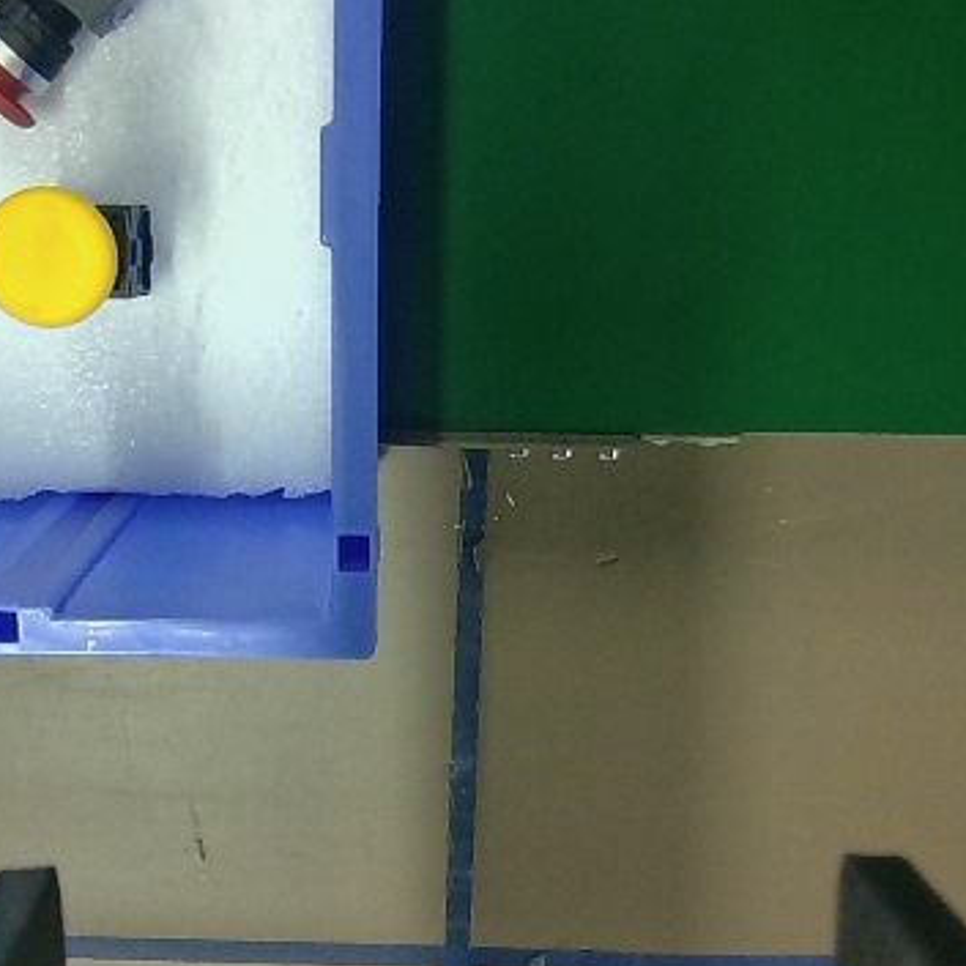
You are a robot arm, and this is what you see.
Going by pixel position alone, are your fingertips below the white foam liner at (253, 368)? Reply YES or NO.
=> YES.
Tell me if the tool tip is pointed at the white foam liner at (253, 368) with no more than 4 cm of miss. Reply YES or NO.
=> NO
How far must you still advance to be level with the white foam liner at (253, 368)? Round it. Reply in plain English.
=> Along the tool axis, the white foam liner at (253, 368) sits beyond the tool tip by 28 cm.
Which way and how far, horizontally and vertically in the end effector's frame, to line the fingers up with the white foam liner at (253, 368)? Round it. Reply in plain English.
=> In gripper coordinates, pointing the fingers straight at the white foam liner at (253, 368) calls for a shift of 4 cm to the left and 5 cm up.
